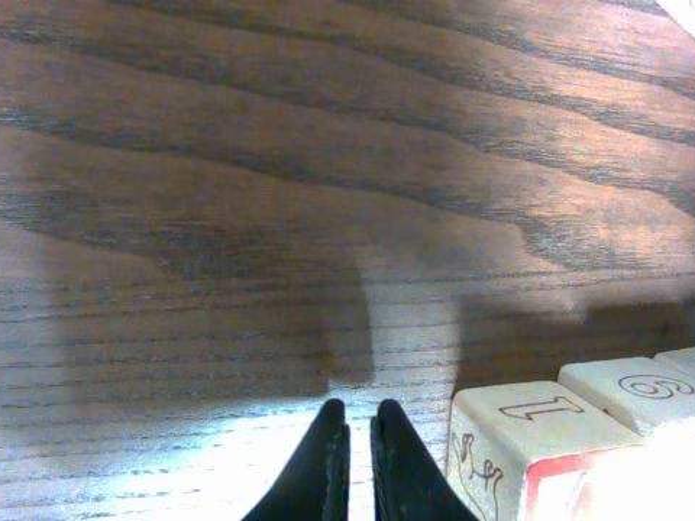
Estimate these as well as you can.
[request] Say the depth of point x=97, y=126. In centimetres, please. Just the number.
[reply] 8.4
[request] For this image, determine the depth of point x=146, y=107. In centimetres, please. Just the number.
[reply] 8.6
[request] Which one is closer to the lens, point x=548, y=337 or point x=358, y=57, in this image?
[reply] point x=358, y=57
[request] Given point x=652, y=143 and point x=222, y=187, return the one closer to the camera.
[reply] point x=222, y=187
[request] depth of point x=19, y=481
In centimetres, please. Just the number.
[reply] 9.2
